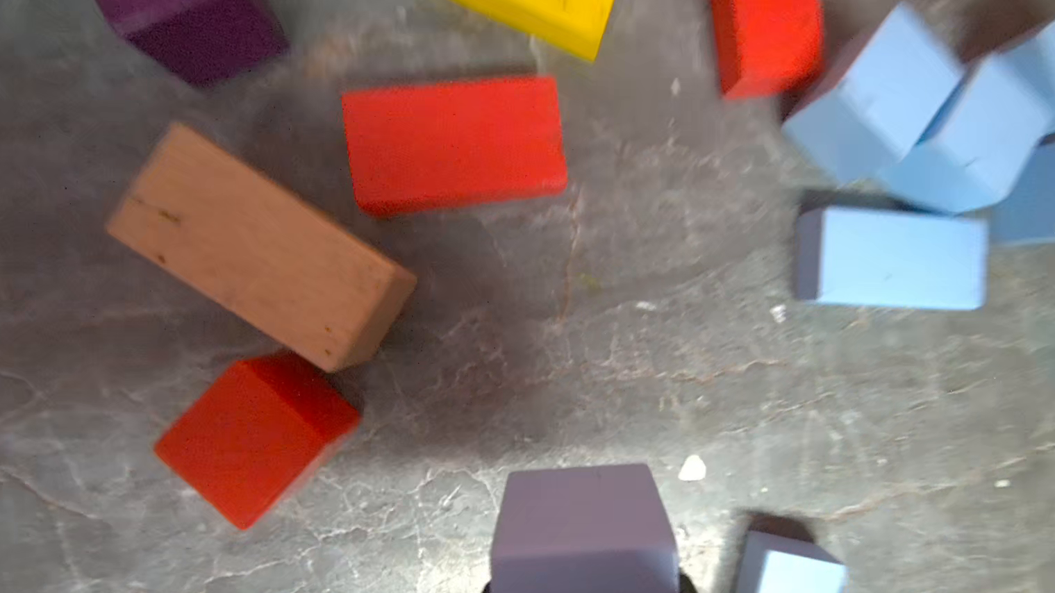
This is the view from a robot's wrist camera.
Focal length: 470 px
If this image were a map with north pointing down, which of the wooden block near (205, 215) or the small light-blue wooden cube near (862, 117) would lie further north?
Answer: The wooden block.
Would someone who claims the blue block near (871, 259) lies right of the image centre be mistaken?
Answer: No.
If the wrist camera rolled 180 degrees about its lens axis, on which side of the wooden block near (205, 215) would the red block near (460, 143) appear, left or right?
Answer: Left.
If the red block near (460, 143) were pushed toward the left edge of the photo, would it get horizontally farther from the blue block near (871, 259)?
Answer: Yes.
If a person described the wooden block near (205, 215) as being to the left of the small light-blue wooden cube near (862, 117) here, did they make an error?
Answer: No.
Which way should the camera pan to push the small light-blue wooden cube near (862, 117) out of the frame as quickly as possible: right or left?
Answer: Left.
